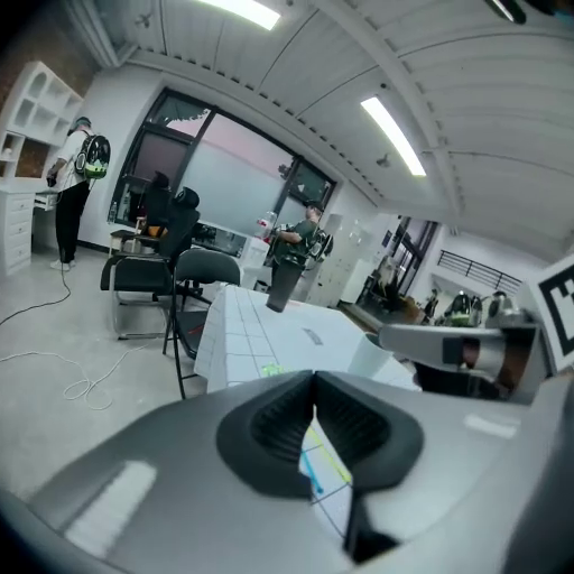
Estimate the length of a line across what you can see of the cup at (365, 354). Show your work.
Real size ≈ 7.0 cm
Edge pixels: (355, 350), (384, 364)
Size in pixels = √((384 - 355)² + (364 - 350)²) = 32 px
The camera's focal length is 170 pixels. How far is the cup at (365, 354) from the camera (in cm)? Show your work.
Depth = focal length × real size / size in pixels = 170 × 7.0 / 32 = 37.2 cm
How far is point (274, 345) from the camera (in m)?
0.399
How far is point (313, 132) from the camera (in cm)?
221.3
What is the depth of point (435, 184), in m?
2.071
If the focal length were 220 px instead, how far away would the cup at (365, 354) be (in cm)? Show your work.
Depth = focal length × real size / size in pixels = 220 × 7.0 / 32 = 48.1 cm
